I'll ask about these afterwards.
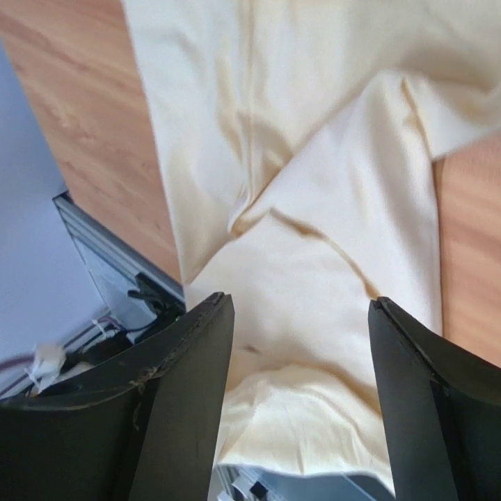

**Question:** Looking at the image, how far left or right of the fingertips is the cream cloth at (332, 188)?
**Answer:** right 1.9cm

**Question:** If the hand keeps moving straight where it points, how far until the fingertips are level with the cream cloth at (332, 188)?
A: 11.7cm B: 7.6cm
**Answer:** A

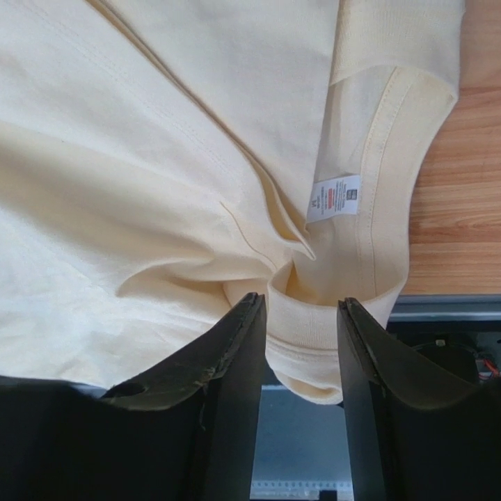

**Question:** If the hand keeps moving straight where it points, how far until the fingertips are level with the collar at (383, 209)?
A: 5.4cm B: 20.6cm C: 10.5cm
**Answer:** C

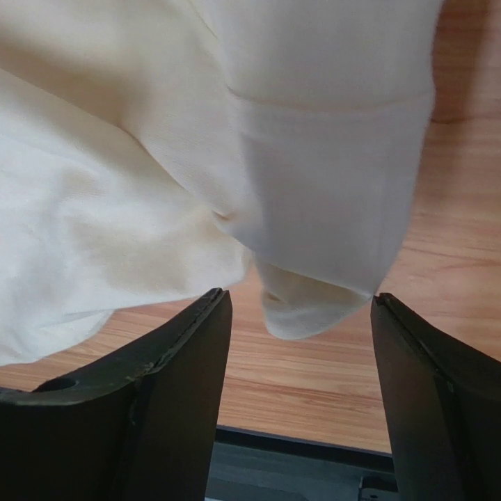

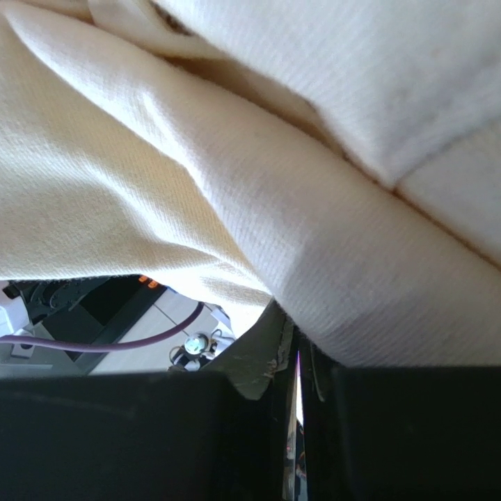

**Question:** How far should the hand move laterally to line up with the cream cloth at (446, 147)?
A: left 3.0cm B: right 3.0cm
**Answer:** B

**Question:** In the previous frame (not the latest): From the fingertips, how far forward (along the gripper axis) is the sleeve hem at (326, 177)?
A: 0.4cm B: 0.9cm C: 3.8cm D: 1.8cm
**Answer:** C

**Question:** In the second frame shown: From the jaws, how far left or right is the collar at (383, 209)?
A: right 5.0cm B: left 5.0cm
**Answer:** A

